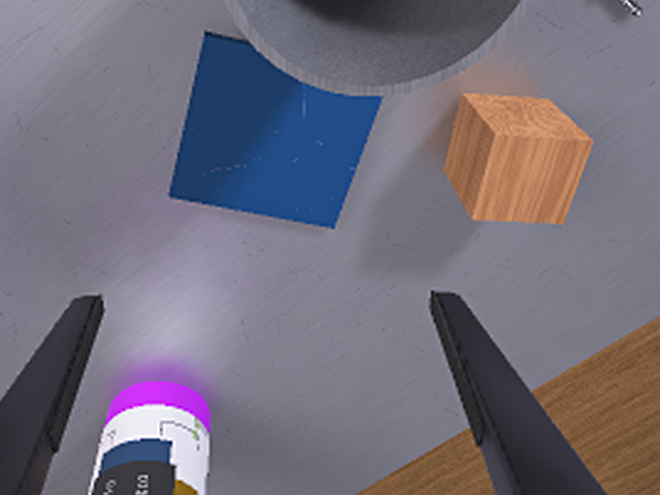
Q1. Checking: how far is the surface at (x=520, y=257) from my camera right now?
A. 8.6 in
B. 12.6 in
A1. B

Q2. what is distance of the surface at (x=511, y=262) to the camera
A. 20.4 in
B. 32.8 in
C. 52.7 in
D. 12.7 in
A2. D

Q3. For the log: distance between the cube at pixel (x=515, y=158) and the tile at pixel (x=267, y=139)?
A. 3.9 in
B. 6.2 in
A3. A

Q4. At what distance from the camera does the tile at pixel (x=267, y=139) appear?
A. 18.8 in
B. 10.0 in
A4. B

Q5. Tell me whether the surface at (x=48, y=215) is closer to the camera than the surface at (x=294, y=382).
A. Yes
B. No
A5. A

Q6. farther from camera: the surface at (x=190, y=168) than the surface at (x=139, y=343)?
A. Yes
B. No
A6. B

Q7. I'd like to know the distance between the surface at (x=520, y=257) and the surface at (x=511, y=262).
A7. 0.2 in.

Q8. Tell me the distance from the viewpoint to the cube at pixel (x=515, y=158).
A. 25.0 in
B. 41.0 in
C. 15.3 in
D. 9.3 in
A8. D

